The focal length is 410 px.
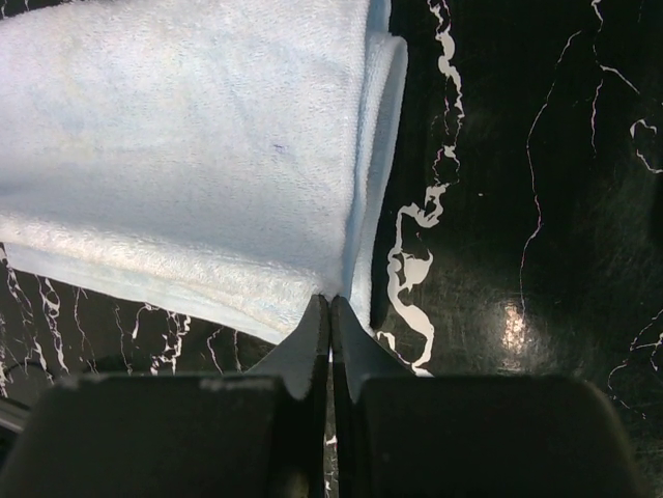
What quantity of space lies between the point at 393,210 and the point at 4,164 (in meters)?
0.27

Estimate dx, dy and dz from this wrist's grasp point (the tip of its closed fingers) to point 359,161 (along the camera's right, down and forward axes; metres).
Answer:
(0.012, -0.058, 0.021)

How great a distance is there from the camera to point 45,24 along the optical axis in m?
0.23

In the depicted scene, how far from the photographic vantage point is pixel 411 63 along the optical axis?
0.597ft

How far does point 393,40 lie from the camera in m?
0.16

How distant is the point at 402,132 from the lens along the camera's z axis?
192 millimetres

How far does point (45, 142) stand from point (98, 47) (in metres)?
0.08

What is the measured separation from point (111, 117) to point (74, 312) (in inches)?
7.92

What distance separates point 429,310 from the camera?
21.0 cm

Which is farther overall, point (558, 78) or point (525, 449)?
point (558, 78)

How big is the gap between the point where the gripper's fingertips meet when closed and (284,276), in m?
0.03

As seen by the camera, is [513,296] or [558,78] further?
[513,296]

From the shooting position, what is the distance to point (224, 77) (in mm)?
193

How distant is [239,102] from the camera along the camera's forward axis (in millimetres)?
194

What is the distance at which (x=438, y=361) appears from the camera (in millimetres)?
216

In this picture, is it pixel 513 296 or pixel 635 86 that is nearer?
pixel 635 86

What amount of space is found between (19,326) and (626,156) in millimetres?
498

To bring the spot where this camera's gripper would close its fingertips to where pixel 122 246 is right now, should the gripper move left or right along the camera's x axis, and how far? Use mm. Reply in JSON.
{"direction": "left", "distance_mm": 101}

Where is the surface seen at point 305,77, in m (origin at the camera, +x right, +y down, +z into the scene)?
(-0.013, -0.077, 0.177)

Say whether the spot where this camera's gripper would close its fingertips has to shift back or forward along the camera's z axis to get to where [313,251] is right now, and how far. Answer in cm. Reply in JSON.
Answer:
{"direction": "forward", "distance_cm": 2.2}

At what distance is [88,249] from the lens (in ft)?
0.68

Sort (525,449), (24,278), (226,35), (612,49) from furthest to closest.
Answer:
1. (24,278)
2. (226,35)
3. (612,49)
4. (525,449)

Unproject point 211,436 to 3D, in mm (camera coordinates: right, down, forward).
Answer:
(-10, 14, 31)

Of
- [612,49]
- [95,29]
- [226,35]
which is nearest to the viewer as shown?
[612,49]

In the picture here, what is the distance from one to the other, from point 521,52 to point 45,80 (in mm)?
262

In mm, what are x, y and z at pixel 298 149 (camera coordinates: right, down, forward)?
(-17, -47, 185)

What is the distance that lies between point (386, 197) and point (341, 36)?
76mm
